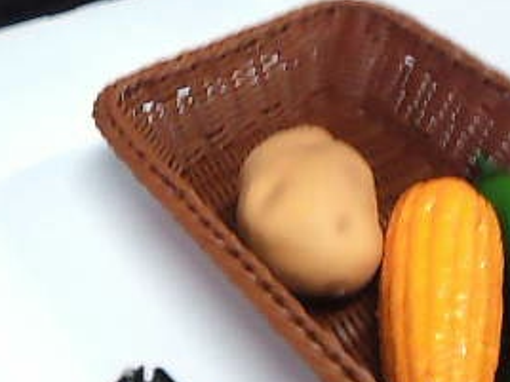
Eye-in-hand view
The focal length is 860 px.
(1) If every pixel's y is replaced by the image height minus y, which side of the corn at 440,305 does the potato at 307,210 land on, right or left?
Solution: Left
(2) From the camera's view, which side of the corn at 440,305 should I push, left or right, to slide it toward the potato at 307,210?
Solution: Right
